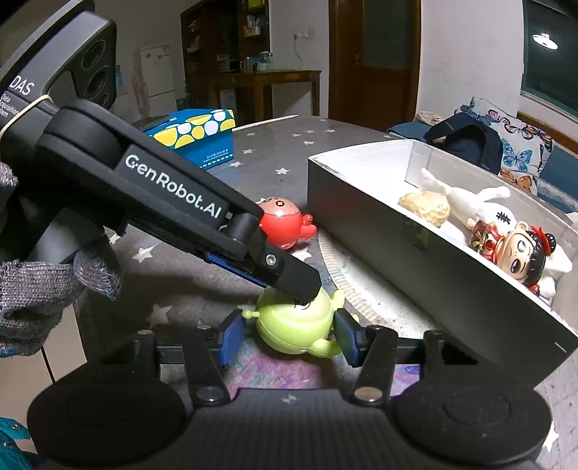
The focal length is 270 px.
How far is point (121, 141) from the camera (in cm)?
6.4
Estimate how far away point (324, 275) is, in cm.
23.3
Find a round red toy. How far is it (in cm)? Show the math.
Pixel: (284, 224)
Edges: (274, 197), (296, 242)
Apparent size = √((296 - 274)² + (242 - 197)²) = 50 px
Actual size ≈ 4.4 cm
Depth = focal length × actual size / apparent size = 270 × 4.4 / 50 = 23.8 cm
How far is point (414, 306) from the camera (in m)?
0.20
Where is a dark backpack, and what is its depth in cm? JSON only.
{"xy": [470, 139], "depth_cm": 98.3}
